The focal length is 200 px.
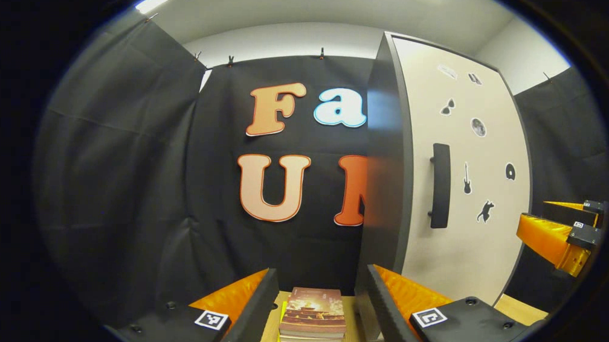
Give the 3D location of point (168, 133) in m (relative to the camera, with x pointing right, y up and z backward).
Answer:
(-0.661, 0.221, -0.756)

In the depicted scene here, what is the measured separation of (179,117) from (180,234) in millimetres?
660

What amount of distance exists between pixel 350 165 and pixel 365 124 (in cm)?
24.8

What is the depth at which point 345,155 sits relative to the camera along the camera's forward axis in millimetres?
783

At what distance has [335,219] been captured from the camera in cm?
73.5

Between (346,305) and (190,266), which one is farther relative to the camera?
(190,266)

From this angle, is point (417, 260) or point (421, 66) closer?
point (417, 260)

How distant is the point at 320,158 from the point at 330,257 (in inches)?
18.57

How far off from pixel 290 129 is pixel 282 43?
29.03 inches

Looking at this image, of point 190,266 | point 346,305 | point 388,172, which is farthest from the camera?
point 190,266

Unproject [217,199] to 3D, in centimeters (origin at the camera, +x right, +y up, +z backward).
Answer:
(-42.0, -14.7, -84.9)

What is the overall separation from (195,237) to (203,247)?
6.8cm

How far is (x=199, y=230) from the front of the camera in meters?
0.801

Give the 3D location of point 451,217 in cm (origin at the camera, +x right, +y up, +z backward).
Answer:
(25.2, -8.7, -25.3)

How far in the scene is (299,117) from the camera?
880 millimetres

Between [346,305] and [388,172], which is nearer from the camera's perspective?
[388,172]

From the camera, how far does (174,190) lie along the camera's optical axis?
30.18 inches

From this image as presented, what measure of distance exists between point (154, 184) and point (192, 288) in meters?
0.604

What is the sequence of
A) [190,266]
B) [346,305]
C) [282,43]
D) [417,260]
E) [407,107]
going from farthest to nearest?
[282,43]
[190,266]
[346,305]
[407,107]
[417,260]

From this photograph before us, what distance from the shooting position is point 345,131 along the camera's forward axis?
83.0 centimetres

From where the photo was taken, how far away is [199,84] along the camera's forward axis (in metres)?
0.931

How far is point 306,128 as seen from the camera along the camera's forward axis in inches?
33.89

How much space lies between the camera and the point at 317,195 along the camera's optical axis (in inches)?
30.26
